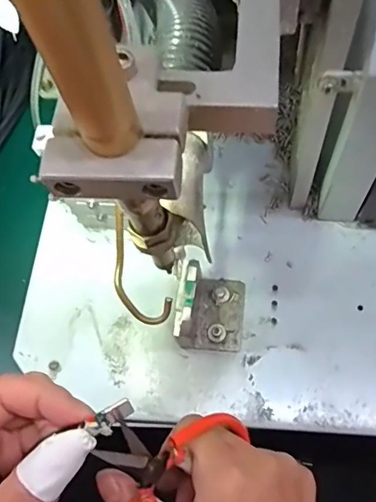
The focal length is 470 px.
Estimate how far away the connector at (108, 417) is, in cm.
19.6
